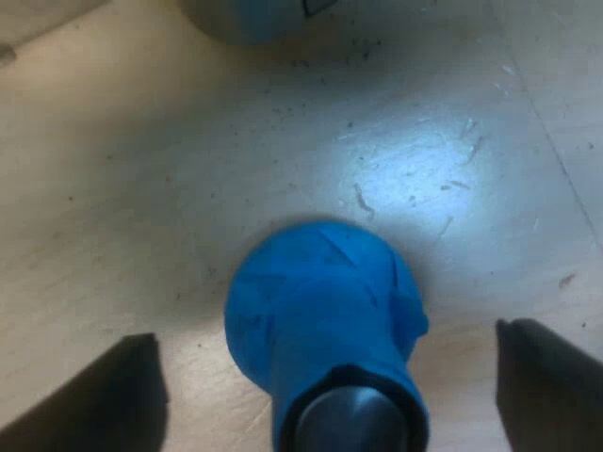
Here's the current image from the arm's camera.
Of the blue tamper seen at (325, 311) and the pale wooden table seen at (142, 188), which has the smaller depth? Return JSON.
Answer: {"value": "blue tamper"}
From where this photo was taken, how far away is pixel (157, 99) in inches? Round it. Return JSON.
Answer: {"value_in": 6}
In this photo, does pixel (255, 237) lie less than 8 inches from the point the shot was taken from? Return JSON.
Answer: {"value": true}
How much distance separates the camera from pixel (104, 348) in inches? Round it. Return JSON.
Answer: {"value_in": 6}
